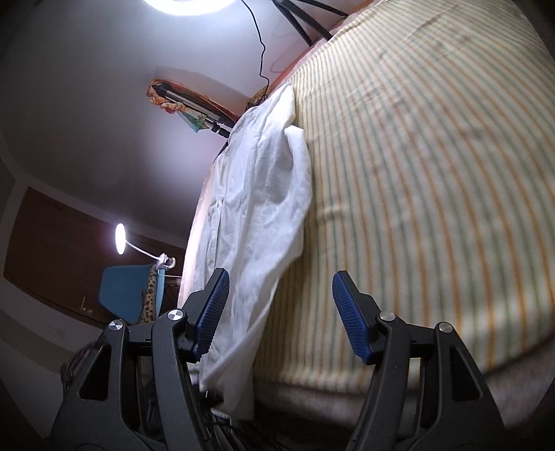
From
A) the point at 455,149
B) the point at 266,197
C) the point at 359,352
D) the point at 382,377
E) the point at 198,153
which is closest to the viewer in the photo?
the point at 382,377

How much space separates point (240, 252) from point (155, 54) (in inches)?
24.12

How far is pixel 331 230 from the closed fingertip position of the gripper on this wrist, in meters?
0.063

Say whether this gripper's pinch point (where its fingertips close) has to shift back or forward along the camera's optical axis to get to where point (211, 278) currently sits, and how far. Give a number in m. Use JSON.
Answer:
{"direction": "back", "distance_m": 0.027}

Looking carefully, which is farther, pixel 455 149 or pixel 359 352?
pixel 455 149

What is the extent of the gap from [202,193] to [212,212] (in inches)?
15.86

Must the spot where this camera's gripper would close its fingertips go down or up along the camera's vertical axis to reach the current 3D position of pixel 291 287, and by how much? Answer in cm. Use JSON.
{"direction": "down", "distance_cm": 2.6}

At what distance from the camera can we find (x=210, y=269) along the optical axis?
347 mm

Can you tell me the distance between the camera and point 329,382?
115 millimetres

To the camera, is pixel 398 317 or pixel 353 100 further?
pixel 353 100

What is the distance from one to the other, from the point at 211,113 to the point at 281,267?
572 mm

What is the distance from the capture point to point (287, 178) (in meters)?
0.238

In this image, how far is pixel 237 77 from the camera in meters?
0.504

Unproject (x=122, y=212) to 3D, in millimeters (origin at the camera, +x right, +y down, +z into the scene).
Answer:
(-1330, -45, 1476)

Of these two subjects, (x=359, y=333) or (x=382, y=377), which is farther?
(x=359, y=333)

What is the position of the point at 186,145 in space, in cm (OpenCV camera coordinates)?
(-37.1, -29.7, 78.1)

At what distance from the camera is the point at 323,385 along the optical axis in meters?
0.118

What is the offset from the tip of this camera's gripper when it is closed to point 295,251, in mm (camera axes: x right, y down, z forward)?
(14, -8, 55)

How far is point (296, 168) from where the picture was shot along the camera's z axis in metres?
0.209

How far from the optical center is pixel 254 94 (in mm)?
561

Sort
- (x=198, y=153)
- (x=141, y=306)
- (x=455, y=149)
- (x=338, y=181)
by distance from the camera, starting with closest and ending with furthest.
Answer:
(x=455, y=149) → (x=338, y=181) → (x=198, y=153) → (x=141, y=306)

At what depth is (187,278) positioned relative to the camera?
0.571m

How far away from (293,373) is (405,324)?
0.405 feet

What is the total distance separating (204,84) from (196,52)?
113 mm

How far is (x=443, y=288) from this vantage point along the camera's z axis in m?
0.083

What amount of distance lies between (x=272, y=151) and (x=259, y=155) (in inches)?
0.95

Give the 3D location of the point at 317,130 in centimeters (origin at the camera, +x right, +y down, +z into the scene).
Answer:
(4.6, -10.1, 22.9)
